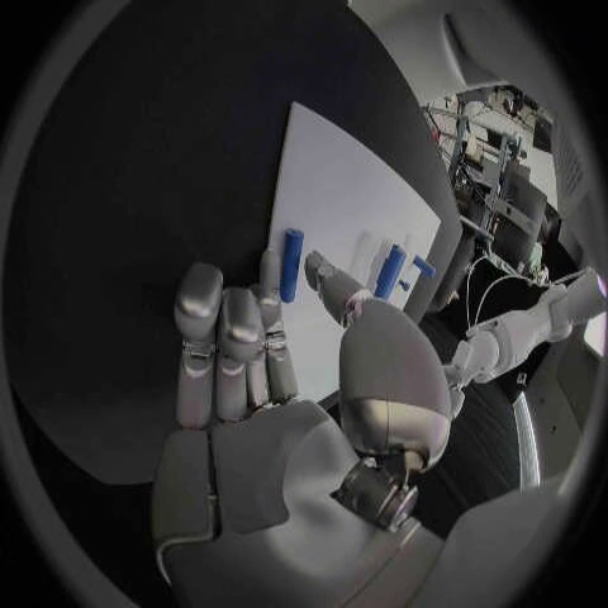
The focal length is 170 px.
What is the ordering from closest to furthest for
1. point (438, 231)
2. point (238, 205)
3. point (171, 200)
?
point (171, 200), point (238, 205), point (438, 231)

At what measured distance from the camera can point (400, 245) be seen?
0.756 ft

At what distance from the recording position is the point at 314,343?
0.753ft

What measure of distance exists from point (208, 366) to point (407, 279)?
0.357 meters

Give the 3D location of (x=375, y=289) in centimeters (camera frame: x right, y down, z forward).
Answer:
(10.3, -1.5, 21.7)

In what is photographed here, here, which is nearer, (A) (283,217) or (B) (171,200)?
(B) (171,200)

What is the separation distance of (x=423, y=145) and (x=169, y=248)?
30.5cm

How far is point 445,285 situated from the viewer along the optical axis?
1154 millimetres

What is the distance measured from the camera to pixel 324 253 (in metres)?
0.162

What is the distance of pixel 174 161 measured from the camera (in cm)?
7.1

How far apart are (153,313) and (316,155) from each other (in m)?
0.159

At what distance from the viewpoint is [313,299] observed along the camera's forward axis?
18.5cm

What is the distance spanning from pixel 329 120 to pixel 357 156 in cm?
3.9

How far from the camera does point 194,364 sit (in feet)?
0.242

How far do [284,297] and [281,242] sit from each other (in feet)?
0.119

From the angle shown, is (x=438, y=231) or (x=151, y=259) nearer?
(x=151, y=259)

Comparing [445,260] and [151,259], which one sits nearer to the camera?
[151,259]

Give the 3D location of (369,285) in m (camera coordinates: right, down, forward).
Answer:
(0.099, -0.020, 0.229)

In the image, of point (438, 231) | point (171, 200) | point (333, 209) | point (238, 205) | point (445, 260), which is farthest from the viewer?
point (445, 260)

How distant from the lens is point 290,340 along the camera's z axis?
0.651ft

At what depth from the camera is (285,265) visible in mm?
130

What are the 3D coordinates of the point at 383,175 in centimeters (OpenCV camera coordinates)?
(9.0, -10.9, 15.0)

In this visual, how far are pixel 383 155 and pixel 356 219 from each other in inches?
2.58
